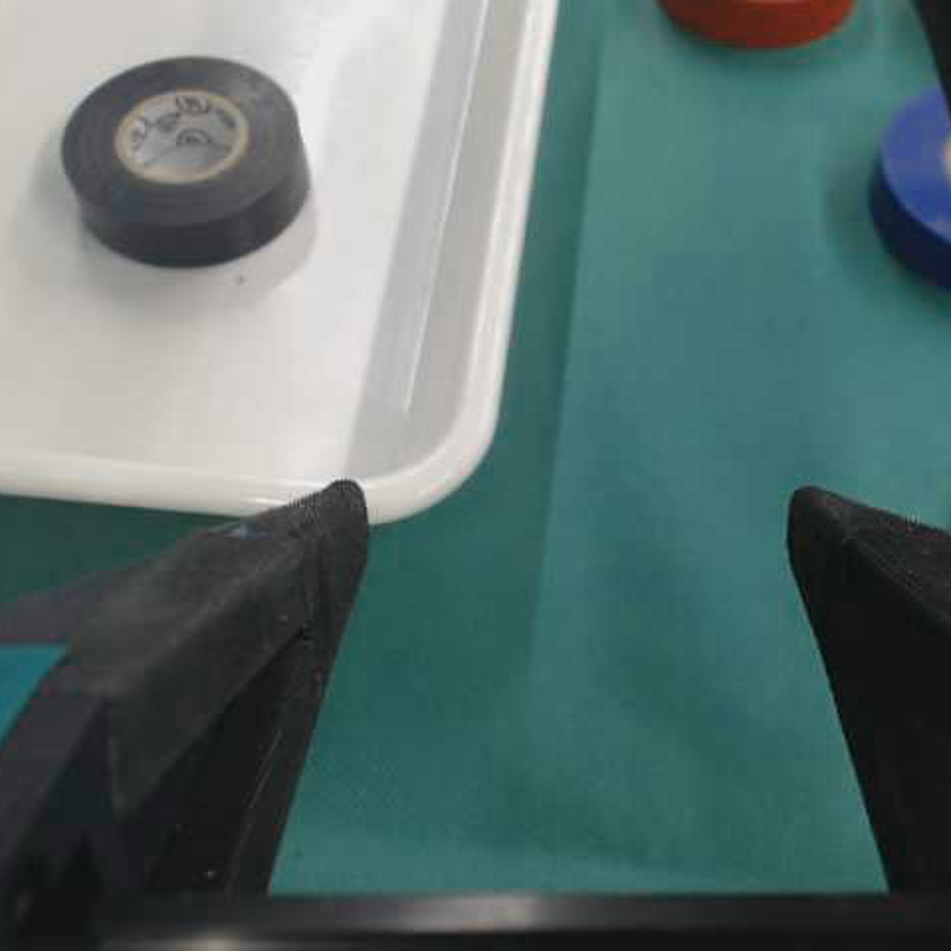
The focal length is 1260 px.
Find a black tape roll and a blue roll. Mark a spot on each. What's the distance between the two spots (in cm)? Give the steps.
Black tape roll: at (185, 157), depth ~ 37.9 cm
Blue roll: at (920, 212), depth ~ 36.3 cm
Difference across the image ~ 21.8 cm
Depth difference = 37.9 - 36.3 = 1.6 cm
Straight-line distance = sqrt(difference across the image**2 + depth difference**2) = sqrt(21.8**2 + 1.6**2) = 21.9 cm
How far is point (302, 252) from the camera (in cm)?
36.7
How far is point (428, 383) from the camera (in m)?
0.329
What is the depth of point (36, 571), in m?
0.312
